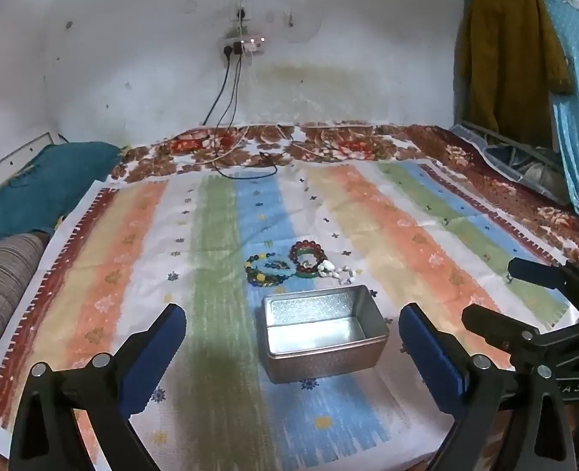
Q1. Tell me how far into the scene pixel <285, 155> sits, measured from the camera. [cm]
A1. 93.4 cm

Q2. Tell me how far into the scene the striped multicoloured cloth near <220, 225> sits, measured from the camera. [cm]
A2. 57.8 cm

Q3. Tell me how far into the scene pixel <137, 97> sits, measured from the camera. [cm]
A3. 86.8 cm

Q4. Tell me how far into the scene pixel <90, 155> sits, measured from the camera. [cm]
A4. 73.8 cm

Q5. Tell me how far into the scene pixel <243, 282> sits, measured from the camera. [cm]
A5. 43.6 cm

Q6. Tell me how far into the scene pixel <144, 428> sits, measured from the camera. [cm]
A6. 20.5 cm

